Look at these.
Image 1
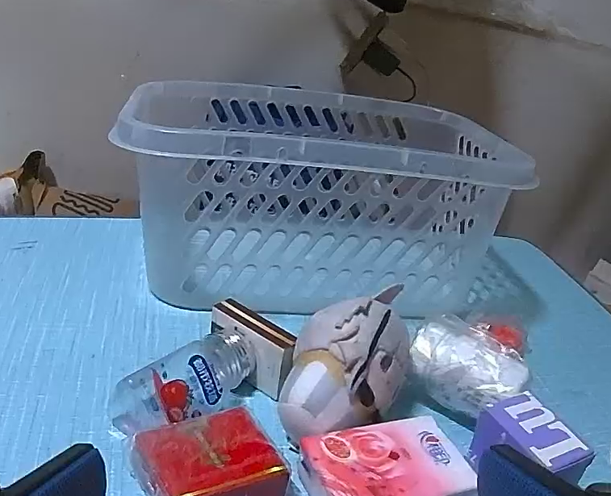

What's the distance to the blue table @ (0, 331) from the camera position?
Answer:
around 35.0 cm
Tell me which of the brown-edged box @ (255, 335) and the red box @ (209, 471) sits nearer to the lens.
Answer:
the red box
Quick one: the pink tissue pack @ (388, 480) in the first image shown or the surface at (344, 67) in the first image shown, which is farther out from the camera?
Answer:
the surface at (344, 67) in the first image shown
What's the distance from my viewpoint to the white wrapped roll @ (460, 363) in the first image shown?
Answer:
around 31.8 cm
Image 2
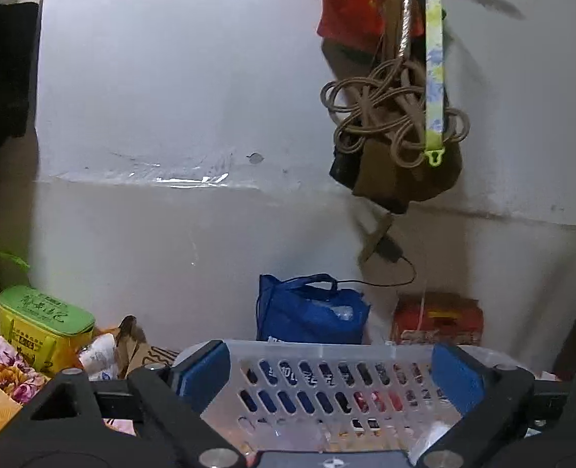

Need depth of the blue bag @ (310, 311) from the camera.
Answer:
around 83.3 cm
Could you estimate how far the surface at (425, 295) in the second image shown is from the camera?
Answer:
around 99.1 cm
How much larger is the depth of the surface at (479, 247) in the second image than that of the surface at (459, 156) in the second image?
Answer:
around 23.8 cm
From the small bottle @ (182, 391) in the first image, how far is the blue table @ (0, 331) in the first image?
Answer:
around 15.3 cm
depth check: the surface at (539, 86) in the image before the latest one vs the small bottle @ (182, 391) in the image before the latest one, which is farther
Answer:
the surface at (539, 86) in the image before the latest one
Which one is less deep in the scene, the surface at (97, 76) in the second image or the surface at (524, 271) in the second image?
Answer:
the surface at (97, 76) in the second image
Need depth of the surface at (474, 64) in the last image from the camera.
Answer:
around 91.7 cm
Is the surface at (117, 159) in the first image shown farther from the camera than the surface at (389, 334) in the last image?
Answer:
yes
